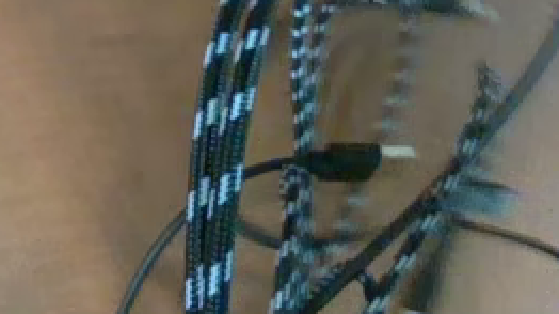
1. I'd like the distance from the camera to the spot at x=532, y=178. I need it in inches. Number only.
15.1
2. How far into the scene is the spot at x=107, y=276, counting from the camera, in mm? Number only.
250
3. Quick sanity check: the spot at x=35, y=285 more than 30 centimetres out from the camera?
no
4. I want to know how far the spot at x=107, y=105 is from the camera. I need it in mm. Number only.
236
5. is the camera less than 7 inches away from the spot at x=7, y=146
no
